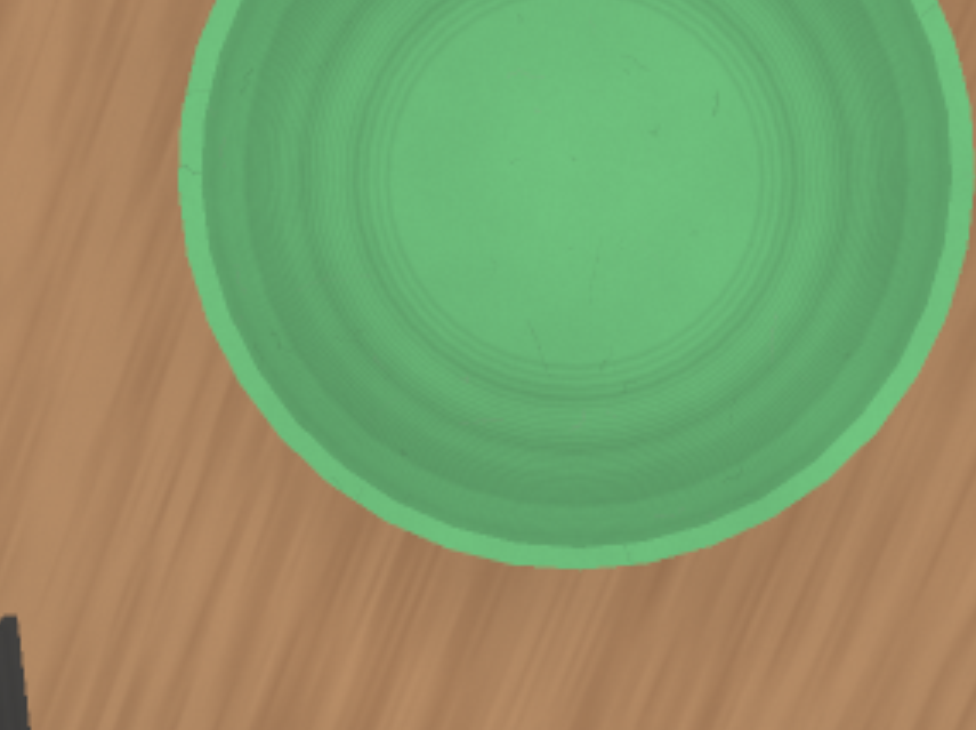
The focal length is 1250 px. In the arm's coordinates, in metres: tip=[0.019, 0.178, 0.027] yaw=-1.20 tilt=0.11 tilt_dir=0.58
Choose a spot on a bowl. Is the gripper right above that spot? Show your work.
Bowl: pixel (577, 169)
Going straight down, the gripper lands at: (622, 482)
Error right in the image ≈ -0.005 m
Error up in the image ≈ 0.044 m
Image right, in the arm's axes = (cos(yaw), sin(yaw)) = (cos(-1.20), sin(-1.20)) = (0.362, -0.932)
Image up, in the arm's axes = (-sin(yaw), cos(yaw)) = (0.932, 0.362)
Move = error right · image right + error up · image up = -0.005 · (0.362, -0.932) + 0.044 · (0.932, 0.362) = (0.039, 0.021) m
Target = tip + move = (0.019, 0.178) + (0.039, 0.021) = (0.058, 0.199) m
Distance to move = √(0.039² + 0.021²) = 0.044 m
Lined up (within 0.02 m)? 0.044 ≥ 0.02, so no
